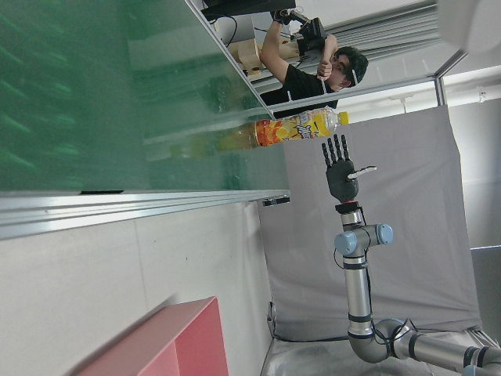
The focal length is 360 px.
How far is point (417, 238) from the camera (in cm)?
164.1
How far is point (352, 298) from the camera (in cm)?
124.4
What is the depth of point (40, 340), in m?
0.410
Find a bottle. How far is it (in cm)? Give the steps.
Location: (308, 129)
Endpoints: (299, 113), (304, 138)
Apparent size = √((304 - 299)² + (138 - 113)²) = 25 px
Actual size ≈ 6.1 cm
Distance from the camera = focal length × actual size / apparent size = 360 × 6.1 / 25 = 87.8 cm
